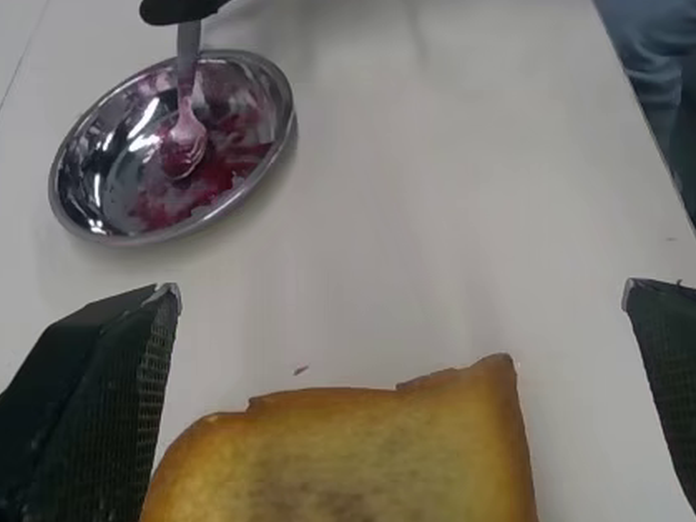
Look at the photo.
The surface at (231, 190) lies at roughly 12 inches from the camera.
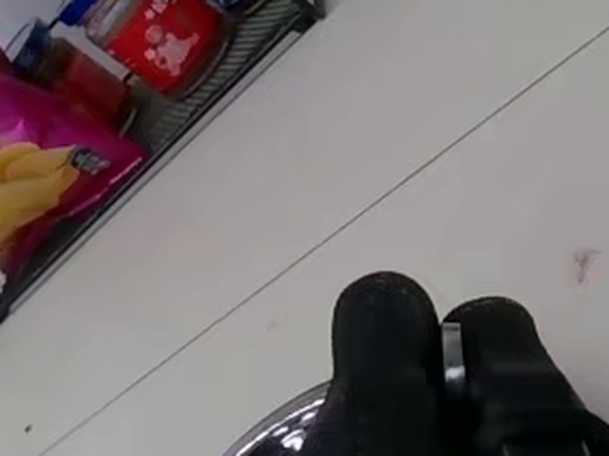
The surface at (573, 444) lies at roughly 3 inches from the camera.
